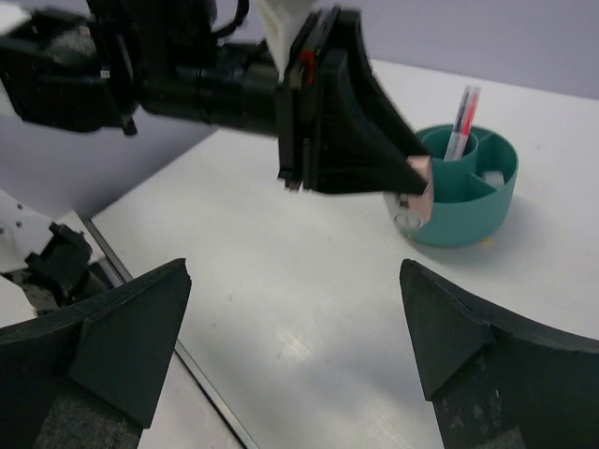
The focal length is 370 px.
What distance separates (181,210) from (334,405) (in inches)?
16.94

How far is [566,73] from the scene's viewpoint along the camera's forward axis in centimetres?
58.7

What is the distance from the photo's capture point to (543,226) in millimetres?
449

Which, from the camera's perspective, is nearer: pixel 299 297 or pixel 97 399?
pixel 97 399

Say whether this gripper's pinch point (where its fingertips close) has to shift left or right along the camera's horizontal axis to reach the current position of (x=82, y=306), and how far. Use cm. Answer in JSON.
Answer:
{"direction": "left", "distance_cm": 5.3}

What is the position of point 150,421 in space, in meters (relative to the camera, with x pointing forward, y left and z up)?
(0.114, 0.049, -0.063)

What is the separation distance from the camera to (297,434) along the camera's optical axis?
362mm

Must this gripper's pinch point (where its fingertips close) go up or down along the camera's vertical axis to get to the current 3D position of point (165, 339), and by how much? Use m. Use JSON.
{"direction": "down", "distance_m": 0.021}

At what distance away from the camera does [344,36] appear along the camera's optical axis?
0.747 ft

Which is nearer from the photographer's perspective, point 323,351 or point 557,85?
point 323,351

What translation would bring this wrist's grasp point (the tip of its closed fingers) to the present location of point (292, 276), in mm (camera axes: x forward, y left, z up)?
(345, 15, -54)

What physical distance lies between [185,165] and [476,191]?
1.845 feet

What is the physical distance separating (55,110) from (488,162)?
450 millimetres

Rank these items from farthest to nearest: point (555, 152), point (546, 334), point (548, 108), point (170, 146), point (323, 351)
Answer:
point (170, 146)
point (548, 108)
point (555, 152)
point (323, 351)
point (546, 334)

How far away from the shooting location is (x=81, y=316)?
0.087 m

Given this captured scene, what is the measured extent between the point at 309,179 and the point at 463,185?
0.245 meters

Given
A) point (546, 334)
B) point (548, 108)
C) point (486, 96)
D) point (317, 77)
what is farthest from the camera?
point (486, 96)

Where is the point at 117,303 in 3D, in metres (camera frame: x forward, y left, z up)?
(0.096, 0.050, -0.022)

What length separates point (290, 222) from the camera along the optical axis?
56.4 cm

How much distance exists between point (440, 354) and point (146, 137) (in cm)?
80.5

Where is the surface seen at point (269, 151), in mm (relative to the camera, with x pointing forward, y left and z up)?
(708, 74, 136)

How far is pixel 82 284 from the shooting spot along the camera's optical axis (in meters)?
0.481

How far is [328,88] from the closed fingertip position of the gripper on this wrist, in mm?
114

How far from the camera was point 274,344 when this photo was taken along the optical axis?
1.424 feet

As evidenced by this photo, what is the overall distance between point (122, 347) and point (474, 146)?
1.376 ft

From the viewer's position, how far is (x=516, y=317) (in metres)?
0.088

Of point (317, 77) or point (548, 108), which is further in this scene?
point (548, 108)
